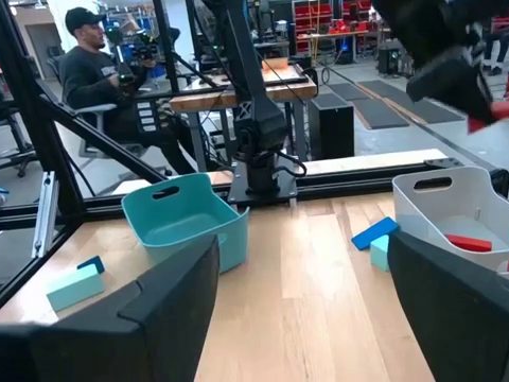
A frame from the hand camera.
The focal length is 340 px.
To line up with the gripper, the red block @ (475, 243) should be shifted sideways, as seen in the image, to the left.
The light blue cube @ (379, 244) lies, in relation to the red block @ (475, 243), on the left side of it in the image.
